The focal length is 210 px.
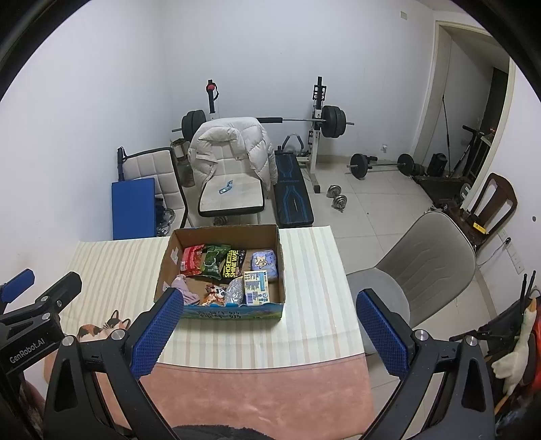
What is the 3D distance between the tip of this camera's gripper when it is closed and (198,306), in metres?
0.371

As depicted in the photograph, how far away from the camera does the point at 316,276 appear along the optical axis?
60.3 cm

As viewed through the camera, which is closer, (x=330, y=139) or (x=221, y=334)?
(x=221, y=334)

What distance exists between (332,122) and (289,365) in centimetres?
169.3

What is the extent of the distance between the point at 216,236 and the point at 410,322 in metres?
0.894

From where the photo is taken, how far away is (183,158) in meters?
1.852

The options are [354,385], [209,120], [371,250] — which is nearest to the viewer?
[354,385]

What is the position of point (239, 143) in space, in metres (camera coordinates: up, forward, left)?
(0.558, 1.278, 0.200)

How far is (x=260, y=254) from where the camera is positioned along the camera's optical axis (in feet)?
1.981

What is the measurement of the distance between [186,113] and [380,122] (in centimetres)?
204.7

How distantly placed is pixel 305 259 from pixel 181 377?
1.659 ft

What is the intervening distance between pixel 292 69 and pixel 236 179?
1187 mm

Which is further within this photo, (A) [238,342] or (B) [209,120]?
(B) [209,120]

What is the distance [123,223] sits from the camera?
974 mm

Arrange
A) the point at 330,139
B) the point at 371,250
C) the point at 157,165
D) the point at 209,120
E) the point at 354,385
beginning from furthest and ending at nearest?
the point at 330,139 → the point at 209,120 → the point at 371,250 → the point at 157,165 → the point at 354,385

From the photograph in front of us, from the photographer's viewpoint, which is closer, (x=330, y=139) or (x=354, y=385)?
(x=354, y=385)

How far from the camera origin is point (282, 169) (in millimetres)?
1835

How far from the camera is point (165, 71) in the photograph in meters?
1.329

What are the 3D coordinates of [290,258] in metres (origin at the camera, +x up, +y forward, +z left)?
(-0.093, 0.648, -0.064)

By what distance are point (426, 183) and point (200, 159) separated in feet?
8.023

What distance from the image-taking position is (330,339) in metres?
0.472

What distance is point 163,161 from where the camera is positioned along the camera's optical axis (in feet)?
3.382

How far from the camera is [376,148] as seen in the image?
2.108m

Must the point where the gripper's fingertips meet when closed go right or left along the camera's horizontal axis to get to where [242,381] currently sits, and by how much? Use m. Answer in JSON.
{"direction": "left", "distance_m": 0.069}

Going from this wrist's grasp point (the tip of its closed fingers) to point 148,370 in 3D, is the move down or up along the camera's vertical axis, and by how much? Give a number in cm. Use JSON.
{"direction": "down", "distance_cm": 2.3}

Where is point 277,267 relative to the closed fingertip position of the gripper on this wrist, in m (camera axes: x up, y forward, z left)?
(-0.074, 0.456, -0.018)

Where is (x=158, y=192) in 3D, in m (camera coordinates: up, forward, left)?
(0.224, 1.147, 0.692)
